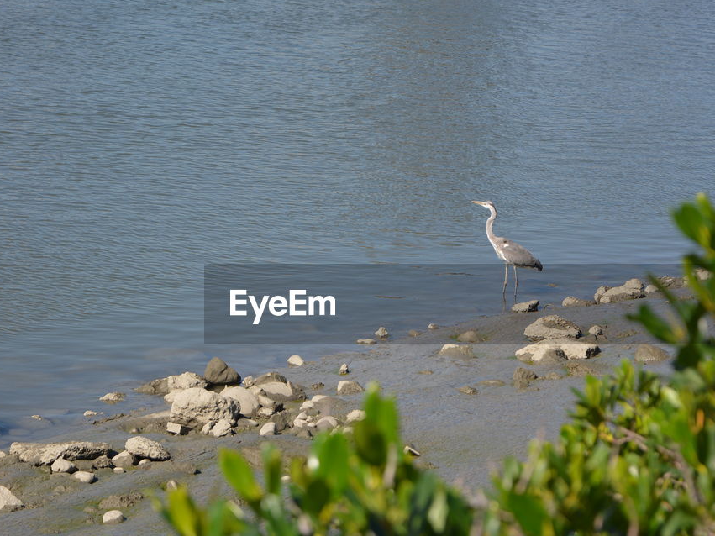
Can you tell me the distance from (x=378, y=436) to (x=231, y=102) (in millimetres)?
39316

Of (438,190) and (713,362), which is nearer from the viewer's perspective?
(713,362)

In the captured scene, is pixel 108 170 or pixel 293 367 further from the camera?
pixel 108 170

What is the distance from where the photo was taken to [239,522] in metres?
3.99

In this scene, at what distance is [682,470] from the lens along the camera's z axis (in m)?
5.54

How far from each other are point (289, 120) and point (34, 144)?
21.0 ft

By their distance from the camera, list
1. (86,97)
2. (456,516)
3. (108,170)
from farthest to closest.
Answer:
(86,97)
(108,170)
(456,516)

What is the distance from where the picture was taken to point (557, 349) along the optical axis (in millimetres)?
19482

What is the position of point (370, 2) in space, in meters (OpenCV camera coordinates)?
(0.42, -8.29, 62.97)

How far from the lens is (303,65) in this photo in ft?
158

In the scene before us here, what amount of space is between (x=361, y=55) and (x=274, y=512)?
47416mm

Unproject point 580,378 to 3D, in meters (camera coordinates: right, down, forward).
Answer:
(1.98, 0.98, 17.90)

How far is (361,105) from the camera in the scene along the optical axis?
43067mm

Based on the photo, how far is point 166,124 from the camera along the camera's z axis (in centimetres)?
3970

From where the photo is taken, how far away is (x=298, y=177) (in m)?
34.6

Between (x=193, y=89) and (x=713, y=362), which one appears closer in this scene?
(x=713, y=362)

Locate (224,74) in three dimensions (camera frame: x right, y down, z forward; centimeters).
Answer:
(-308, -449, 4679)

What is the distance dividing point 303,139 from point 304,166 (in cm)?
297

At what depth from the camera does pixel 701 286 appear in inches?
177

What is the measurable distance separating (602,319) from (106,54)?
27929 millimetres

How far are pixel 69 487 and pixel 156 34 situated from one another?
39.5 m

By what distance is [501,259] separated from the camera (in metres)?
27.5

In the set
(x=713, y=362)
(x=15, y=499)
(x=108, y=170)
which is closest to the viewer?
(x=713, y=362)
